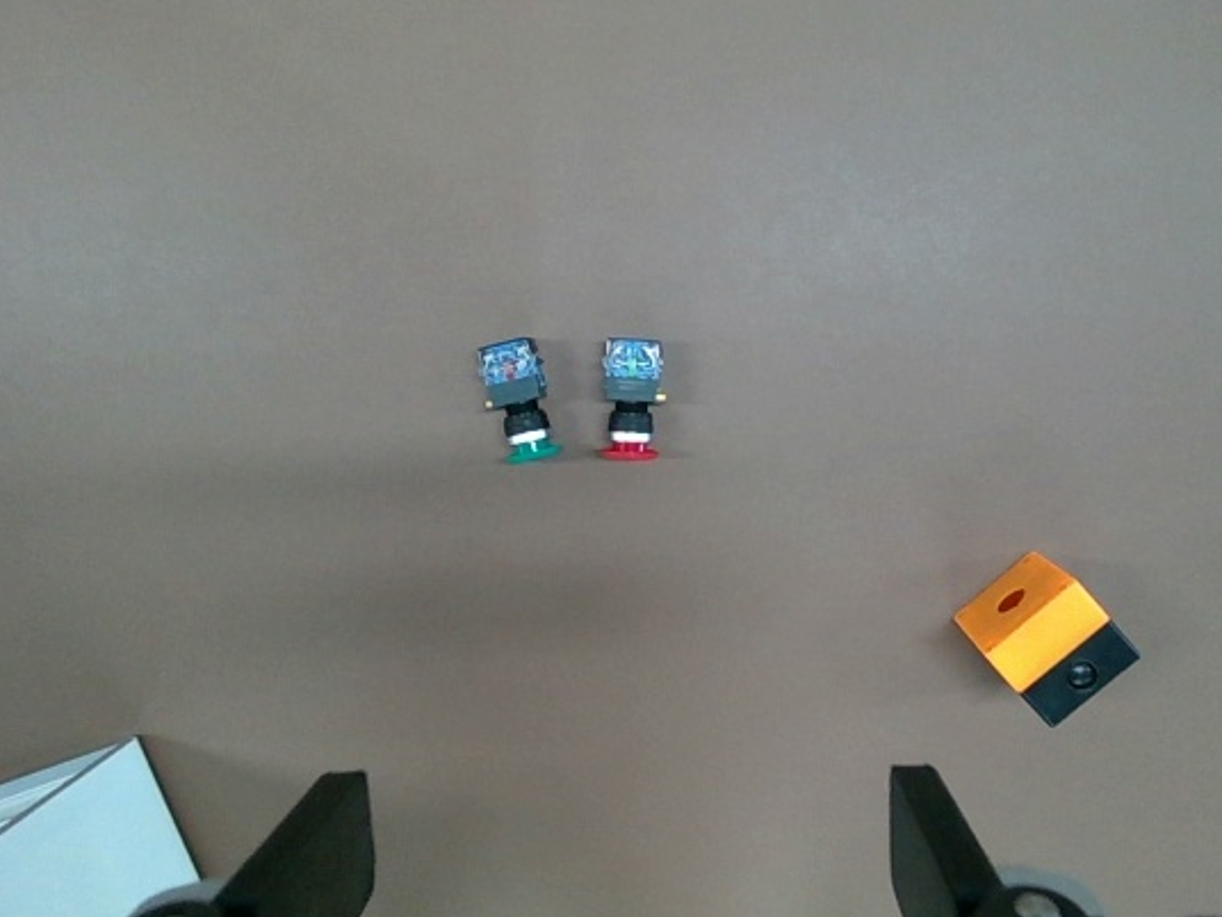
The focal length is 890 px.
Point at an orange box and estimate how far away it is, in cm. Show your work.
Pixel: (1036, 612)
Edges: (987, 656), (1075, 580)
Size in the image = √((1075 - 987)² + (656 - 580)²) = 116 px
Physical size ≈ 7.0 cm
Distance from the camera = focal length · physical size / size in the image = 890 · 7.0 / 116 = 53.7 cm
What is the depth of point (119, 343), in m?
0.595
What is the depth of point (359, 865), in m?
0.147
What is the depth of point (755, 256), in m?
0.573
